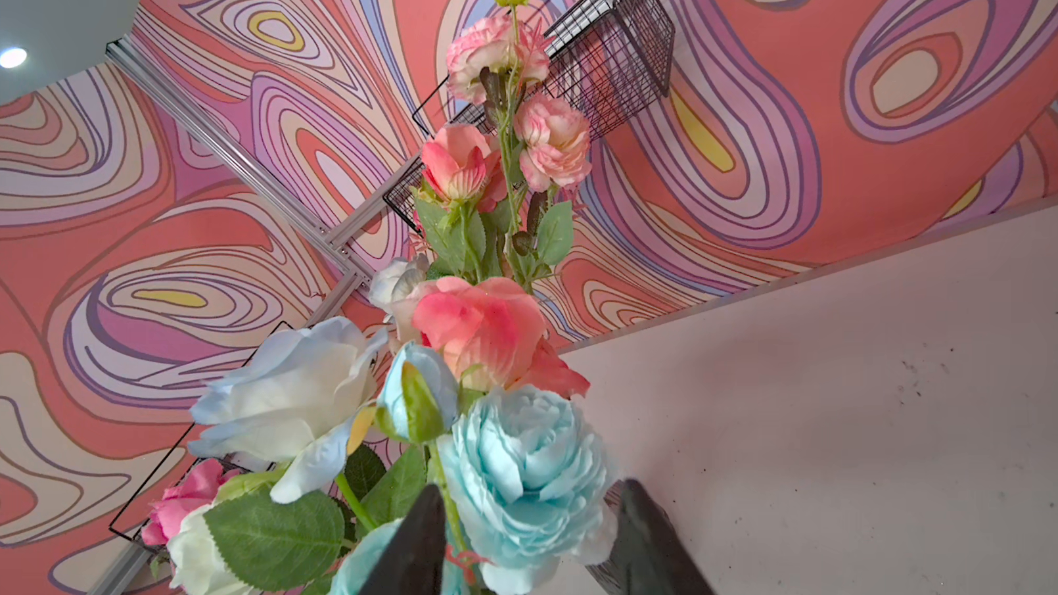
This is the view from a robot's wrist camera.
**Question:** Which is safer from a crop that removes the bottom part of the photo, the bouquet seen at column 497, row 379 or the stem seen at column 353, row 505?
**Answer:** the bouquet

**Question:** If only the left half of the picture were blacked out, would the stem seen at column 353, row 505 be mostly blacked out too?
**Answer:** yes

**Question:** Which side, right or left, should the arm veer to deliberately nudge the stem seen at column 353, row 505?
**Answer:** left

